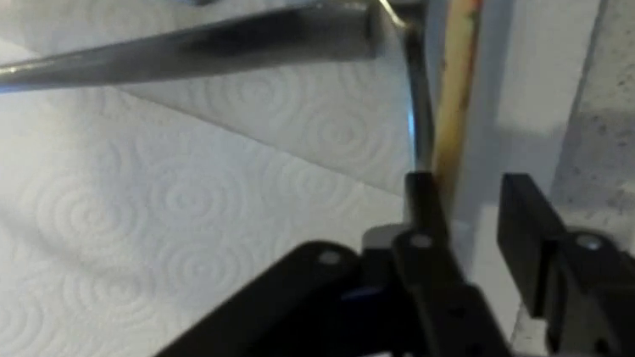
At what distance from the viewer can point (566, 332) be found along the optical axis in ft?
0.394

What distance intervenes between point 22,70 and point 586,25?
0.513 feet

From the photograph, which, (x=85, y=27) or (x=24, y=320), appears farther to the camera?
(x=24, y=320)

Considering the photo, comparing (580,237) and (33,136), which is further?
(33,136)

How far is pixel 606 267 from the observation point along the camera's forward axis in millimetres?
116

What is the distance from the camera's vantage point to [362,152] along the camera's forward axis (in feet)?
0.629

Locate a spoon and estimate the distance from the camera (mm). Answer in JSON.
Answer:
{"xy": [147, 56], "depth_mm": 171}

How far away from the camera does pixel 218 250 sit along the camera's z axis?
0.210m

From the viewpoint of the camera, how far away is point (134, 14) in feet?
0.548

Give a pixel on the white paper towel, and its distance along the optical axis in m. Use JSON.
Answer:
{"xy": [163, 248], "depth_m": 0.207}

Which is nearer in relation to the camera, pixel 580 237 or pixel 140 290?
pixel 580 237

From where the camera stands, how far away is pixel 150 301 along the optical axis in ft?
0.707

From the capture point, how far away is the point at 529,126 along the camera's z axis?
0.614 feet

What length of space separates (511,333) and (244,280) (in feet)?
0.335

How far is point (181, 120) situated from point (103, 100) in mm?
22

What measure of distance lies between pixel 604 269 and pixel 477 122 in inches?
3.09

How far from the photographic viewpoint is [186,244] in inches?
8.16

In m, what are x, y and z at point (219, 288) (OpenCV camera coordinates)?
(-0.033, 0.037, 0.217)

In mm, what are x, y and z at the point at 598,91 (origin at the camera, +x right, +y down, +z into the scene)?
(84, -26, 182)
